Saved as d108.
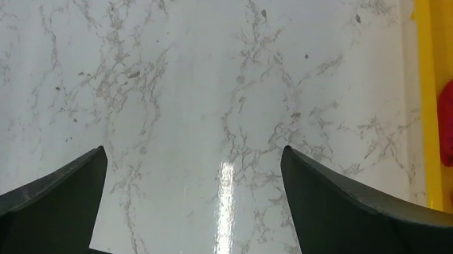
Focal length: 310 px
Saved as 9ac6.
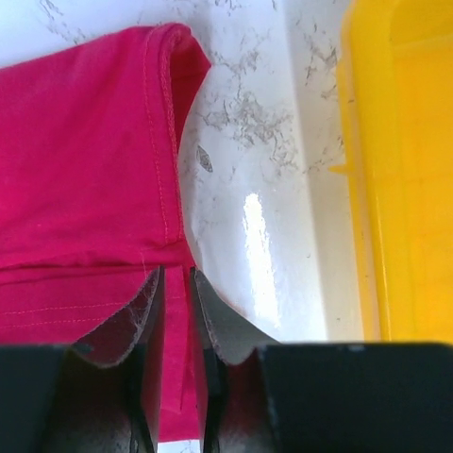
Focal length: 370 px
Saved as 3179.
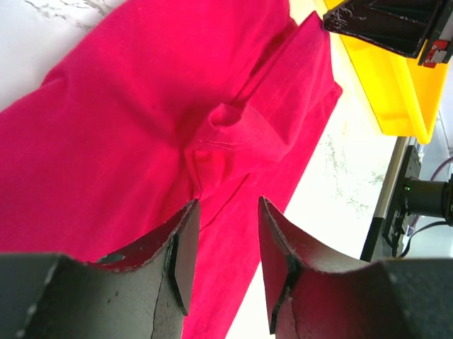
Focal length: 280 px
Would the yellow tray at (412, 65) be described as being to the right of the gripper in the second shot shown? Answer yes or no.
Yes.
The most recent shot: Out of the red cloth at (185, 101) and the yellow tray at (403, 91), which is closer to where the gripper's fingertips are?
The red cloth.
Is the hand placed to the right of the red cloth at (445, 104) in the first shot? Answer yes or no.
No.
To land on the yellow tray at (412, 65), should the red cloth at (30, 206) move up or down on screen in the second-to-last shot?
Up.
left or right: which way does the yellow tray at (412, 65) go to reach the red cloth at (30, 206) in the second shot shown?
Left.
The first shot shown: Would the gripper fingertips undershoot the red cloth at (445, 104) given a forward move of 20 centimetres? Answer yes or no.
No.
